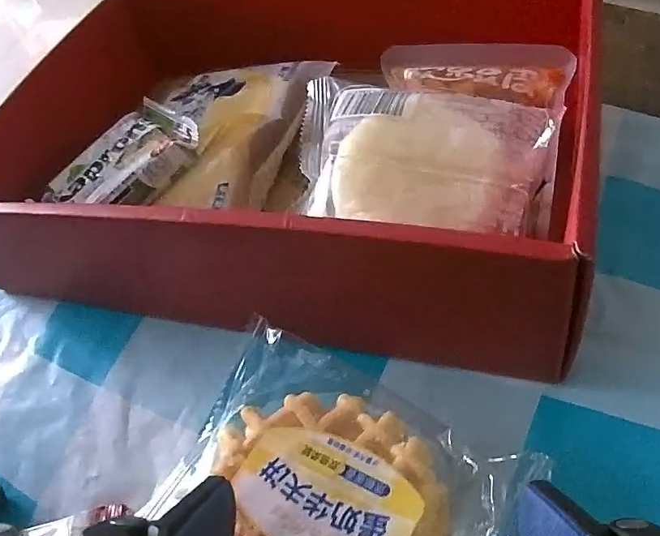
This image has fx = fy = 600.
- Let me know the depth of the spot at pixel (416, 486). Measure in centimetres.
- 16.1 centimetres
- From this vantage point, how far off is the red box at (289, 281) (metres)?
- 0.193 metres
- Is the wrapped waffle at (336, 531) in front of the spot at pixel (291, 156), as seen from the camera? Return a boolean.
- true
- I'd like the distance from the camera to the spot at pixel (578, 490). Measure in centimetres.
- 16.8 centimetres
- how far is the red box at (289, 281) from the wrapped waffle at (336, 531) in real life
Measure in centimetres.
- 7.9 centimetres
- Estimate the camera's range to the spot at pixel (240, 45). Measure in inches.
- 13.3 inches
